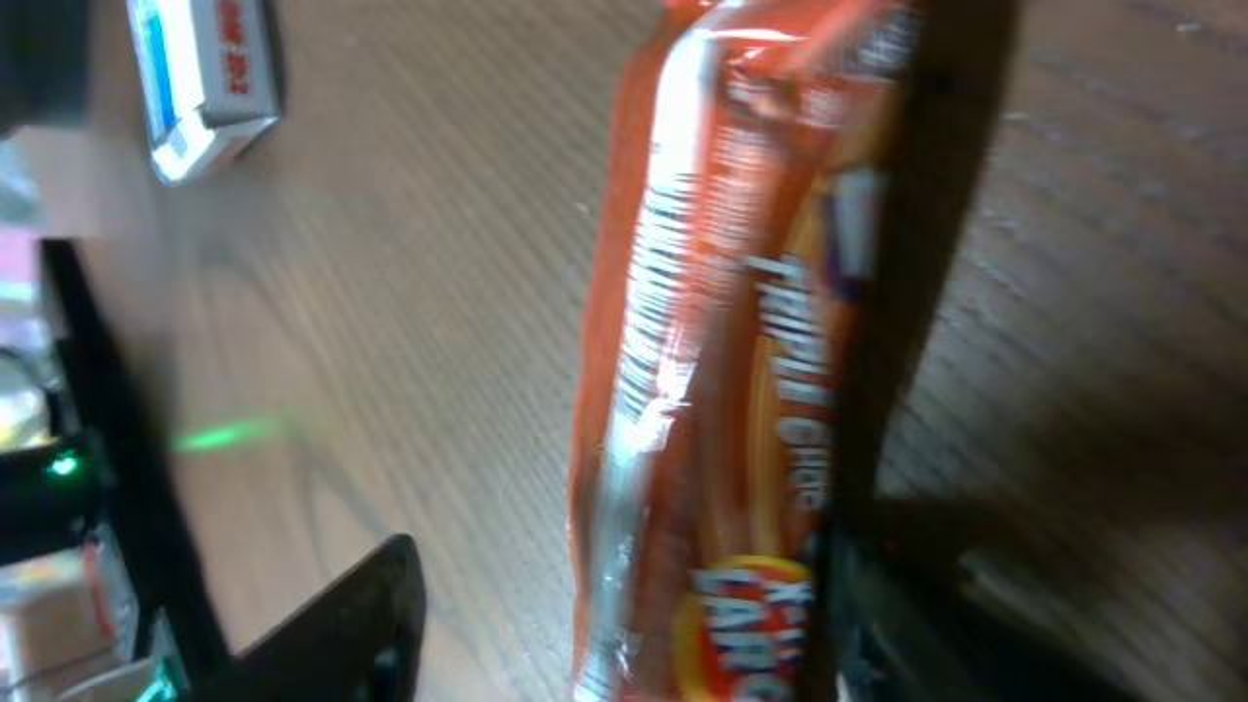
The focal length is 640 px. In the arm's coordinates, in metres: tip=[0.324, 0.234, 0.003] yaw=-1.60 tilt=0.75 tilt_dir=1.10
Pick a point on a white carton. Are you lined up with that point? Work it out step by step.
White carton: at (201, 39)
Going straight down, the gripper lands at: (617, 580)
Offset right in the image ≈ -0.162 m
Offset up in the image ≈ 0.112 m
Image right, in the arm's axes = (cos(yaw), sin(yaw)) = (cos(-1.60), sin(-1.60)) = (-0.029, -1.000)
Image up, in the arm's axes = (-sin(yaw), cos(yaw)) = (1.000, -0.029)
Move = offset right * image right + offset up * image up = -0.162 * (-0.029, -1.000) + 0.112 * (1.000, -0.029) = (0.117, 0.159) m
New position = tip + move = (0.324, 0.234) + (0.117, 0.159) = (0.441, 0.393) m
Length of the move = sqrt(0.117^2 + 0.159^2) = 0.197 m
Lined up (within 0.02 m)? 0.197 >= 0.02, so no
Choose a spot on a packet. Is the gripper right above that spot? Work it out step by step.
Packet: at (761, 88)
Going straight down, the gripper lands at: (617, 580)
Offset right in the image ≈ 0.023 m
Offset up in the image ≈ 0.066 m
Image right, in the arm's axes = (cos(yaw), sin(yaw)) = (cos(-1.60), sin(-1.60)) = (-0.029, -1.000)
Image up, in the arm's axes = (-sin(yaw), cos(yaw)) = (1.000, -0.029)
Move = offset right * image right + offset up * image up = 0.023 * (-0.029, -1.000) + 0.066 * (1.000, -0.029) = (0.065, -0.025) m
New position = tip + move = (0.324, 0.234) + (0.065, -0.025) = (0.389, 0.209) m
Length of the move = sqrt(0.065^2 + (-0.025)^2) = 0.070 m
Lined up (within 0.02 m)? 0.070 >= 0.02, so no
